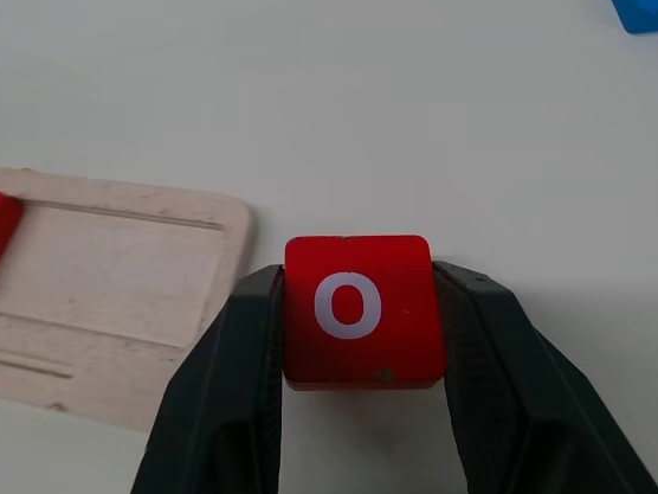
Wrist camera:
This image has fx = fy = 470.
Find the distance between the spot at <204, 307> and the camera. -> About 11.9 cm.
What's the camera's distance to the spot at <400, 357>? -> About 8.8 cm.
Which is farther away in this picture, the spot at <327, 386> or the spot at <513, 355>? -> The spot at <327, 386>.
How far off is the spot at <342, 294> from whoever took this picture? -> About 9.2 cm.
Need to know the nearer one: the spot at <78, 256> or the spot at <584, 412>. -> The spot at <584, 412>.
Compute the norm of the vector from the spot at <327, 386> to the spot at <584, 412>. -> About 4.3 cm.
